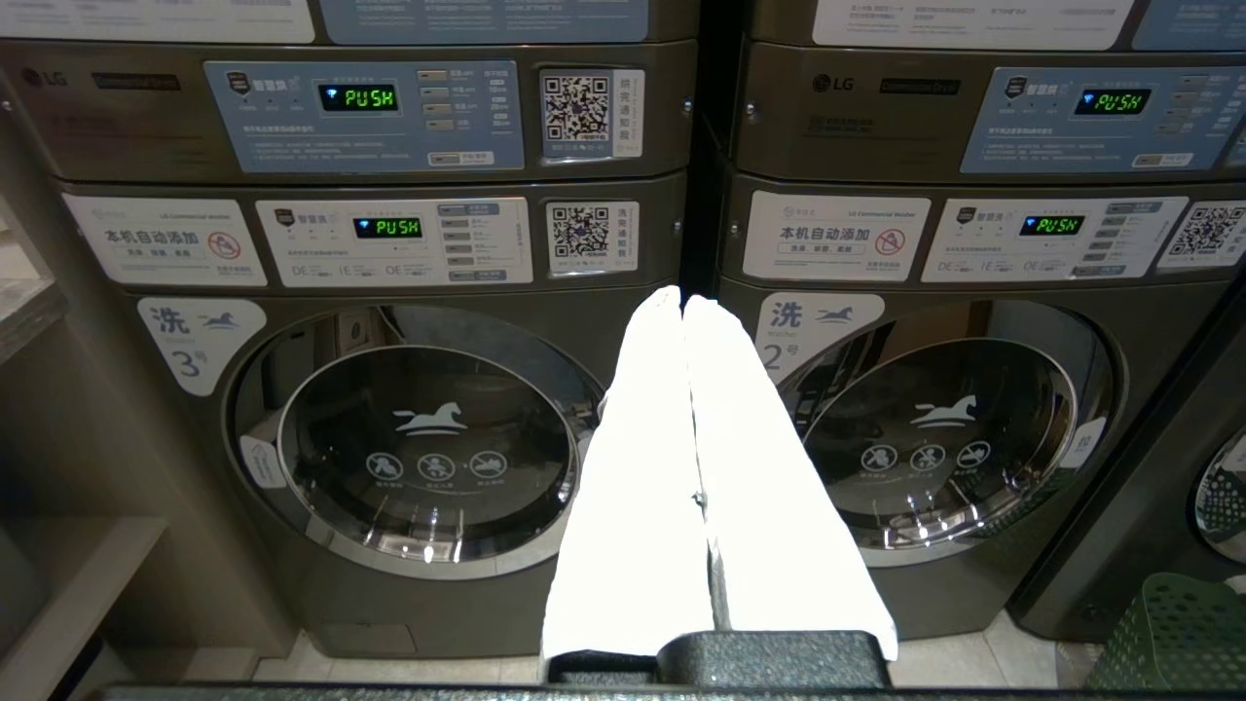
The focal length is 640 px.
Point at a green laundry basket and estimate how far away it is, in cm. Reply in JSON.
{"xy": [1174, 650], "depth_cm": 102.3}
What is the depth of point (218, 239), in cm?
68.8
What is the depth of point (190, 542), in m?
1.040
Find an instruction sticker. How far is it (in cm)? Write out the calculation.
Position in the image: (166, 241)
Edge pixels: (86, 238), (253, 244)
Size in pixels = sqrt((253 - 86)**2 + (244 - 238)**2) = 167 px
Real size ~ 18.2 cm
Distance = focal length * real size / size in pixels = 640 * 18.2 / 167 = 69.7 cm
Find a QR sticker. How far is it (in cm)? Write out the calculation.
Position in the image: (577, 93)
Edge pixels: (545, 108), (609, 108)
Size in pixels = 609 - 545 = 64 px
Real size ~ 6.2 cm
Distance = focal length * real size / size in pixels = 640 * 6.2 / 64 = 62.0 cm
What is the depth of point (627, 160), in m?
0.659
